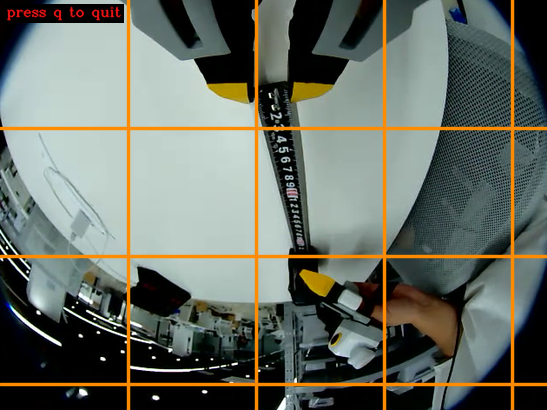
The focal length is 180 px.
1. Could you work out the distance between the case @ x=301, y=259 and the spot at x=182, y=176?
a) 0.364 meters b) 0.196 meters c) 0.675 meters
b
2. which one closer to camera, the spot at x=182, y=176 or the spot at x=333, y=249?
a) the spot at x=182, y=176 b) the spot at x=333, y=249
a
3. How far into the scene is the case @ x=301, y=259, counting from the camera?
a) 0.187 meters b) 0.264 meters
b
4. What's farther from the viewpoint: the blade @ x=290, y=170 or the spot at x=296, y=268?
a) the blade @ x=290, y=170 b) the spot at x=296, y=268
b
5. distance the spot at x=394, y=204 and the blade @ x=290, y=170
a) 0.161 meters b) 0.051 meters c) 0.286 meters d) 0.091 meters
a
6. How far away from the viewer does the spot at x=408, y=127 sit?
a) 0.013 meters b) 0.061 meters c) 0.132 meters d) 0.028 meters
c
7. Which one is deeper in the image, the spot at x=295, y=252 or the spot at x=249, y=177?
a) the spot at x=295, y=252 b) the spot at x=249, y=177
a
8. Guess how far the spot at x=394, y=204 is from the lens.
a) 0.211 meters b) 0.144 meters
a
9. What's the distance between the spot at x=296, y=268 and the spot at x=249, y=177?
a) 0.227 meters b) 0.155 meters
b
